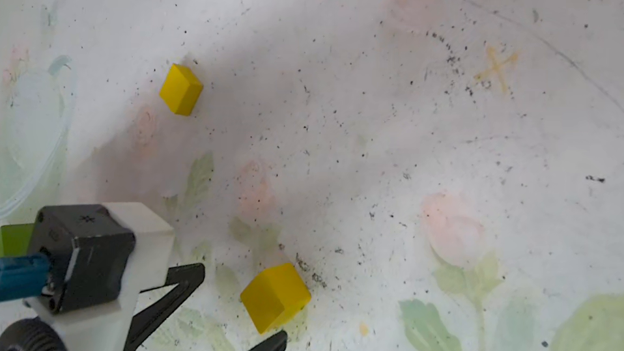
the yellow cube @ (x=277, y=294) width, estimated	0.04 metres
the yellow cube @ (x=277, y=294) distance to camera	0.29 metres
